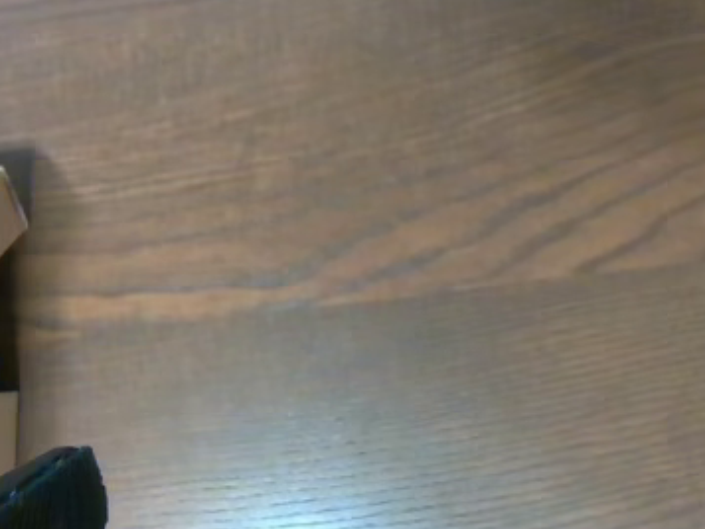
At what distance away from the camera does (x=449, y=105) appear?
0.35 m

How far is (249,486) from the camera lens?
13.95 inches

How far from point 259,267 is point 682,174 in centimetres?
23.5

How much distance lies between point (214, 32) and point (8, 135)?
0.14 metres

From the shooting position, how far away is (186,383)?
1.209 feet

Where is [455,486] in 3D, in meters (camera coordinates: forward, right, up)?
(0.331, 0.054, -0.116)

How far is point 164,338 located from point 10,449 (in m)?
0.11

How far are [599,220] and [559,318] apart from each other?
0.06 meters

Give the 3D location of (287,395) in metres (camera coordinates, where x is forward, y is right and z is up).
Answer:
(0.356, -0.034, -0.072)

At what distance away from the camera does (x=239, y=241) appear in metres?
0.37

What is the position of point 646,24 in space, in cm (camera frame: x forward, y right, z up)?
(33.7, 16.2, 13.2)

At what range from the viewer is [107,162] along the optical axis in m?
0.39

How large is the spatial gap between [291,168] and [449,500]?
7.90 inches

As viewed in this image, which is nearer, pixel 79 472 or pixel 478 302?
pixel 79 472

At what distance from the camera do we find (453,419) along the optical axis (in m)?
0.34

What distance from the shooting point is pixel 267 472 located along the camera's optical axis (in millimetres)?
353

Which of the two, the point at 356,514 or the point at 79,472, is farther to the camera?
the point at 356,514

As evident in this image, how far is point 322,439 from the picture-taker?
13.73 inches

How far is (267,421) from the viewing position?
1.169ft

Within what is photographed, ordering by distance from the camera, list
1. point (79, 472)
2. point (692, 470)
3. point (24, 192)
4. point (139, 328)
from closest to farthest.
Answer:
point (79, 472) → point (692, 470) → point (139, 328) → point (24, 192)

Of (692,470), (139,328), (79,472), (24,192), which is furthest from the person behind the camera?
(24,192)

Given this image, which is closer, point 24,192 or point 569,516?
point 569,516

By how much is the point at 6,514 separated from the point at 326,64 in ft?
1.08
